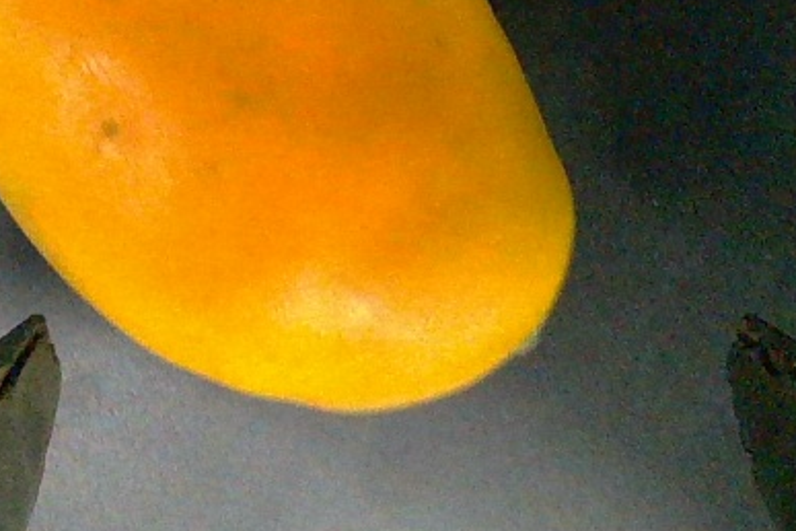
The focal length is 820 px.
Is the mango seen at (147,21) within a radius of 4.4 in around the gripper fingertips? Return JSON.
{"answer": true}
